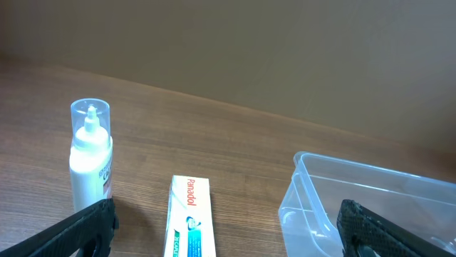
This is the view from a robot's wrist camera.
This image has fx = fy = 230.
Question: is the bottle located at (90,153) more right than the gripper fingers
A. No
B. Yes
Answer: A

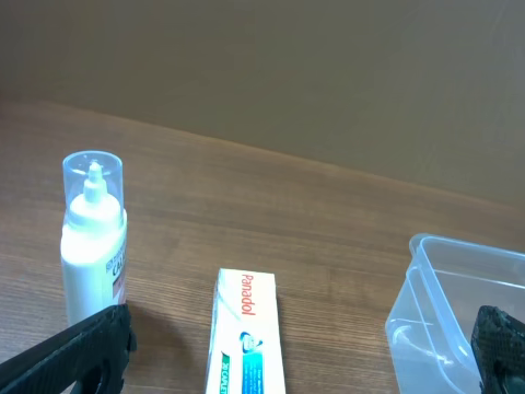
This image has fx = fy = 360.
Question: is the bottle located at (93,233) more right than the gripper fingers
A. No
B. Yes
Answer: A

